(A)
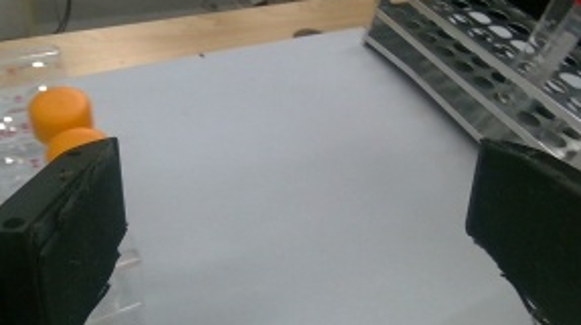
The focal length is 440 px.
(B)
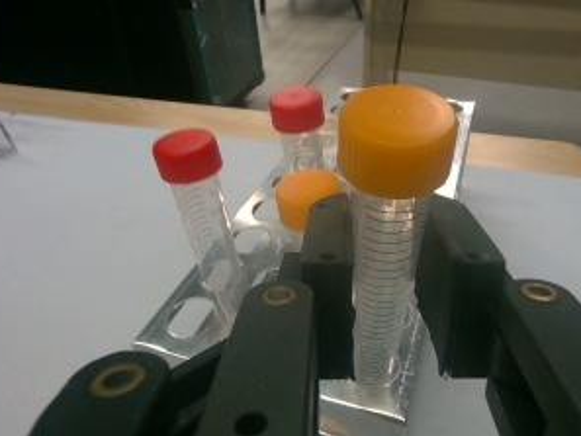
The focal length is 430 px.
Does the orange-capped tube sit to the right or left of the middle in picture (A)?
left

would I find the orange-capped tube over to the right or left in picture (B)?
right

